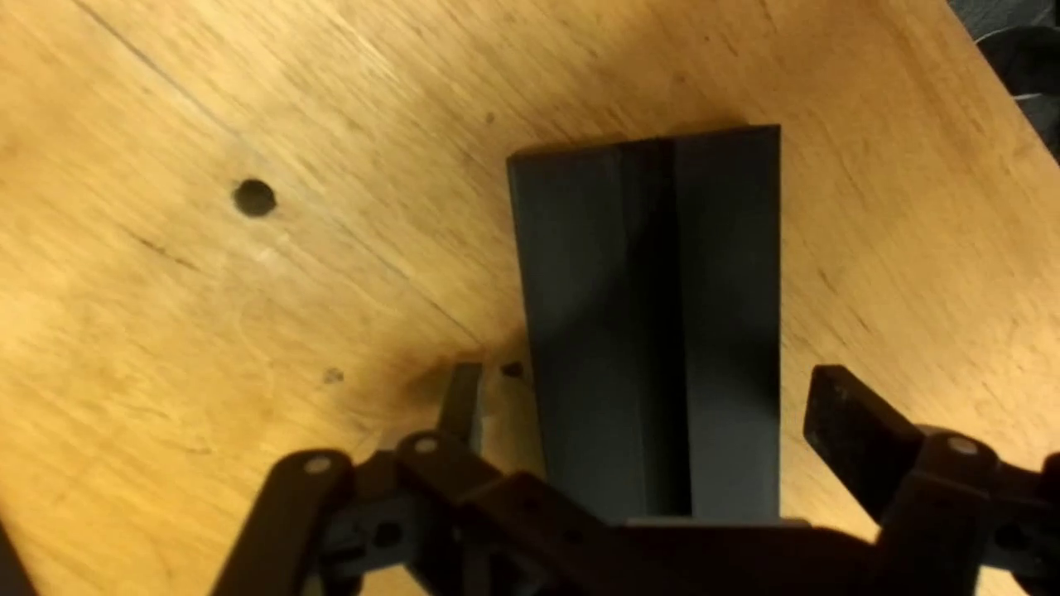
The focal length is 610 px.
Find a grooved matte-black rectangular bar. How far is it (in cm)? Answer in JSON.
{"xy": [726, 164], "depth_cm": 13.7}
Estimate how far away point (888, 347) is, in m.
0.175
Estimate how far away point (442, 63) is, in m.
0.141
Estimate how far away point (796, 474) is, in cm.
18.6
